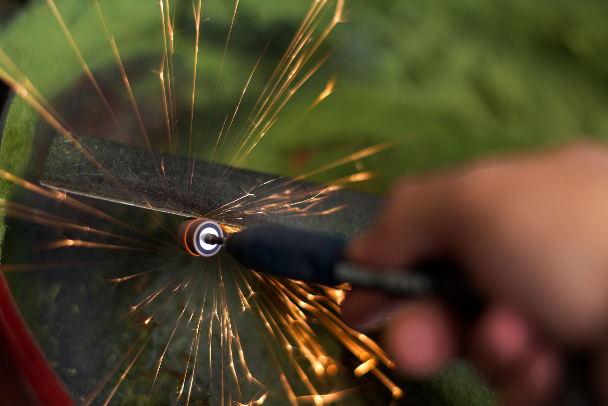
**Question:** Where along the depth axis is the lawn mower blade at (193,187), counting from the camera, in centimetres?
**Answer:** Approx. 18.9 centimetres.

